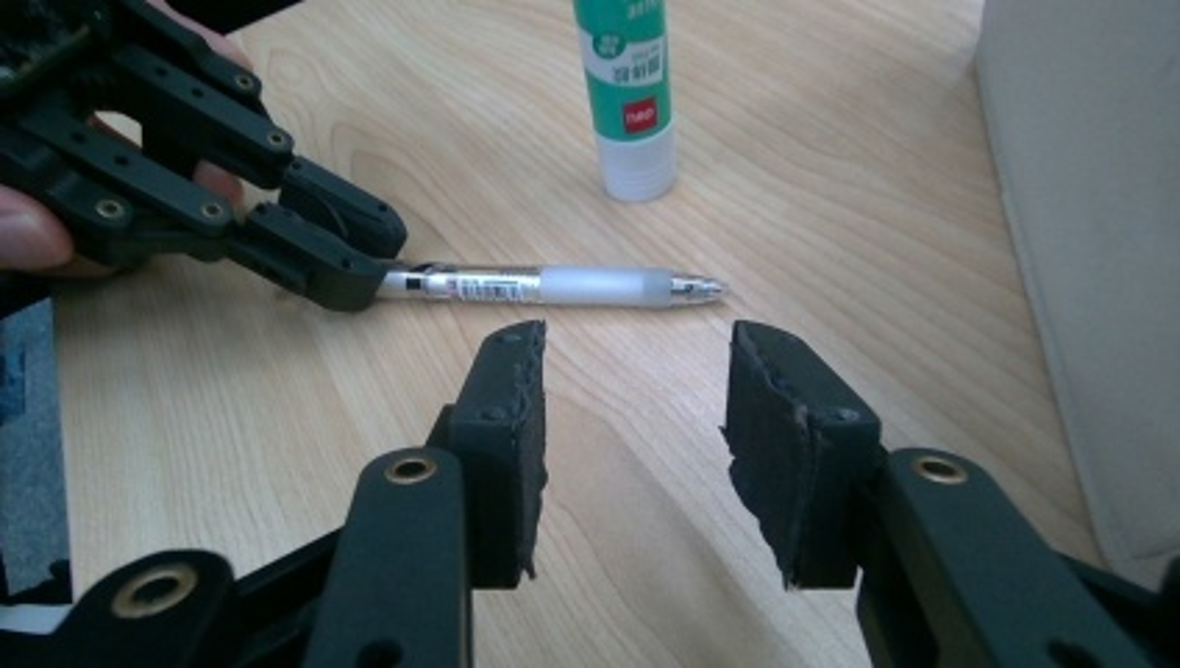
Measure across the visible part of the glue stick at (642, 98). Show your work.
Actual size ≈ 2.4 cm
Opposite edges: (591, 102), (672, 97)
Size in the image = sqrt((672 - 591)^2 + (102 - 97)^2) = 81 px
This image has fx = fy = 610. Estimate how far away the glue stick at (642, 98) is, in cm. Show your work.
Distance from the camera = focal length * actual size / size in the image = 610 * 2.4 / 81 = 18.1 cm
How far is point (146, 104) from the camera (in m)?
0.173
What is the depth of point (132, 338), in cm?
20.7
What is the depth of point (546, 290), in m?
0.180
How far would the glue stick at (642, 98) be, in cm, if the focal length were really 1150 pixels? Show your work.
Distance from the camera = focal length * actual size / size in the image = 1150 * 2.4 / 81 = 34.1 cm
